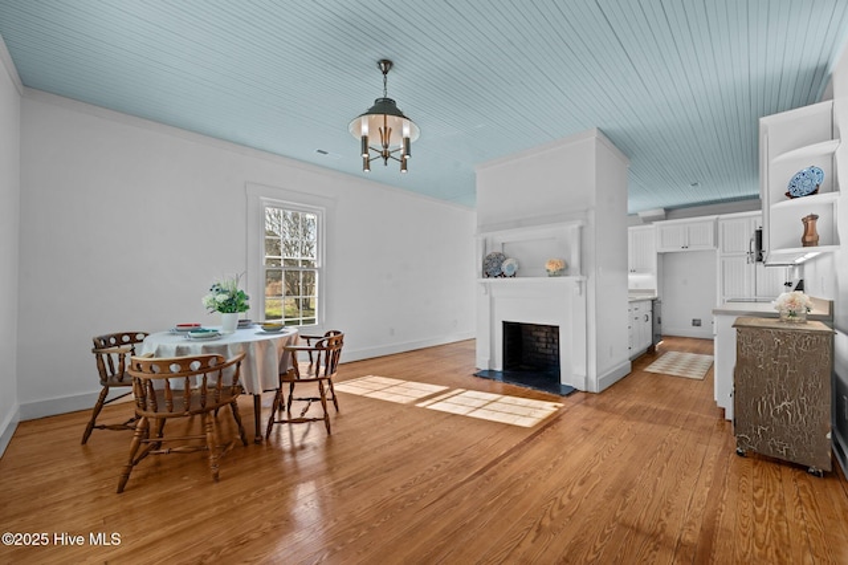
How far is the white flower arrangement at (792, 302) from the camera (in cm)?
278.7
